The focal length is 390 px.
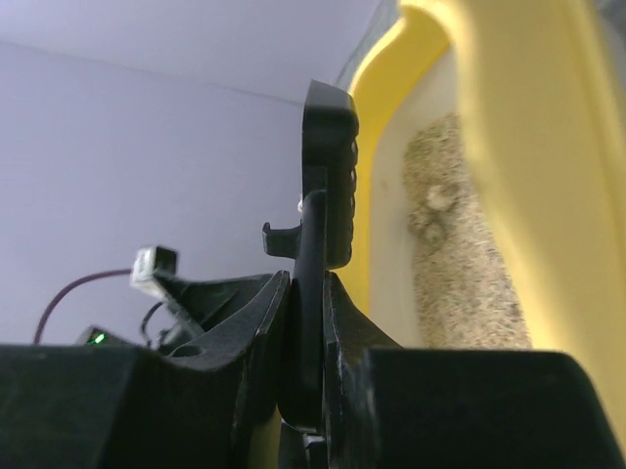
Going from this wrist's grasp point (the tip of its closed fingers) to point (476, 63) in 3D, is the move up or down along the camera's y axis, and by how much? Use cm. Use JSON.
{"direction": "up", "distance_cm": 10.5}

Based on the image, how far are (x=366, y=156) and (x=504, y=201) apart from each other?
27.4cm

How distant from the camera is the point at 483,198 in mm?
181

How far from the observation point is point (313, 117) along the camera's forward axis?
18.9 centimetres

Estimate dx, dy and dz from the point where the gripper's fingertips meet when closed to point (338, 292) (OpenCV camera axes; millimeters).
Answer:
(11, 0, -30)

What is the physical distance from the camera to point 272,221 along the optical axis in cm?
91.9

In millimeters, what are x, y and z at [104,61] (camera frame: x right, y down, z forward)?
(-494, -391, 865)

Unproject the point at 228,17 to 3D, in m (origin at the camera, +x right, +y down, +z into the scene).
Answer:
(-0.184, -0.428, 0.757)

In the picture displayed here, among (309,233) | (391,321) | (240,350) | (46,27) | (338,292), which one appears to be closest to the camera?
(240,350)

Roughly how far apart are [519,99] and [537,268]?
8.4 cm

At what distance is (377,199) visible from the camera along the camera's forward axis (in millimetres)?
440

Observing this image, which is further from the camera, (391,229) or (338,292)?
(391,229)

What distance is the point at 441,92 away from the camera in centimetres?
38.4

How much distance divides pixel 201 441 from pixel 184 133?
3.091 feet

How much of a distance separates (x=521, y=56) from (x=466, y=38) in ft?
0.097

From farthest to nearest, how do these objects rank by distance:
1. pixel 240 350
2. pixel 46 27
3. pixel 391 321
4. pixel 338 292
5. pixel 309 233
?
pixel 46 27 → pixel 391 321 → pixel 309 233 → pixel 338 292 → pixel 240 350

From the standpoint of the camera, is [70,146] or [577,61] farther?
[70,146]

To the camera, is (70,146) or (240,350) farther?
(70,146)

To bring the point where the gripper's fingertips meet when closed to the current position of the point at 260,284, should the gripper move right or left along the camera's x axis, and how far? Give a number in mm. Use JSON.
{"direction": "left", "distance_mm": 50}

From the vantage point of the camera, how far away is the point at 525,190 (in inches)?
6.86

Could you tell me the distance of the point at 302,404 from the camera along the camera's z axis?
0.103m

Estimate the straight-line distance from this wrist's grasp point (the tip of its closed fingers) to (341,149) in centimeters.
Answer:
7.3

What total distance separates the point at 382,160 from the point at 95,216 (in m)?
0.639

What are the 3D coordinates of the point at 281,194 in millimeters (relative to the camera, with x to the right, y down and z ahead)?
(-98, -92, 944)

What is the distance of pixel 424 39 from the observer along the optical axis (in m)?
0.301

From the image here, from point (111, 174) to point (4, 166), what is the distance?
191 mm

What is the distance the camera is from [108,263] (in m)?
0.774
